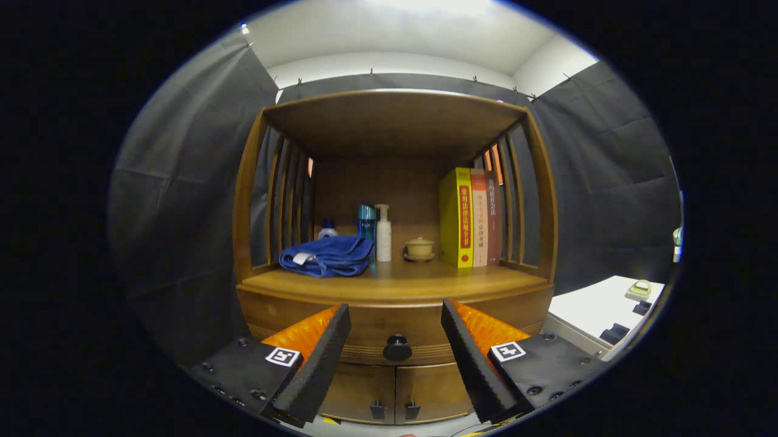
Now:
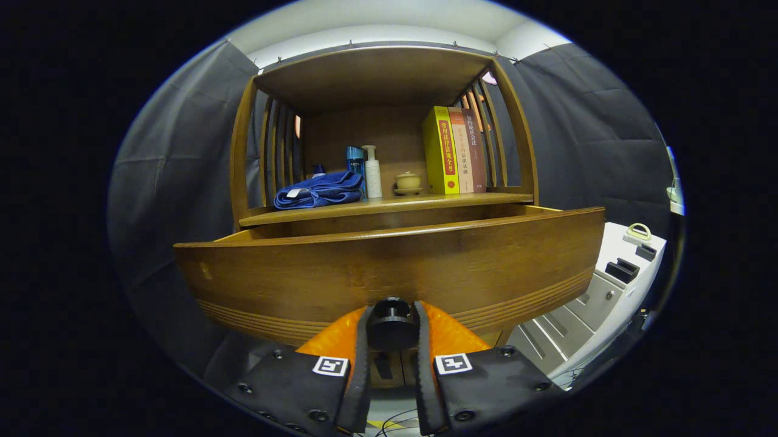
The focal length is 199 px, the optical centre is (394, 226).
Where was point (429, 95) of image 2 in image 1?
[450, 149]
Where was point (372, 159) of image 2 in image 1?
[384, 220]
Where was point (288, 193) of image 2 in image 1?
[294, 257]
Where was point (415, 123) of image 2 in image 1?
[433, 181]
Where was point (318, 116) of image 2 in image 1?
[332, 162]
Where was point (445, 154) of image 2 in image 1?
[462, 225]
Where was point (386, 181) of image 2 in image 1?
[397, 245]
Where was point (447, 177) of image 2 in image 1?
[462, 251]
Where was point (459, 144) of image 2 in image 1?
[478, 214]
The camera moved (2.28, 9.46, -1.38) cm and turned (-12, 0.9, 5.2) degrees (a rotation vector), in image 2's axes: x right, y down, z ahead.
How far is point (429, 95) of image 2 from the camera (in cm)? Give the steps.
In image 1: (450, 149)
Lens distortion: too large to triangulate
Estimated depth ≈ 50.7 cm
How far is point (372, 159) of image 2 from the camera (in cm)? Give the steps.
In image 1: (384, 220)
Lens distortion: too large to triangulate
Estimated depth ≈ 58.2 cm
